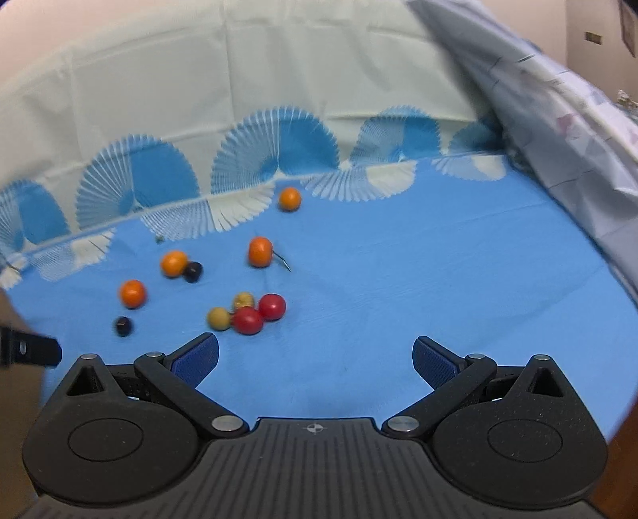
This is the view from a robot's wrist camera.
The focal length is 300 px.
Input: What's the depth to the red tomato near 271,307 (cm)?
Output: 31.4
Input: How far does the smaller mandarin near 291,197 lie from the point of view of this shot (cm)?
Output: 47.9
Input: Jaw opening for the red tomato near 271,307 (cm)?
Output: 3.0
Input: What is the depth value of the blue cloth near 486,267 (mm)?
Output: 363
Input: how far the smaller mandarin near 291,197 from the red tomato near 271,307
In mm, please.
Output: 227
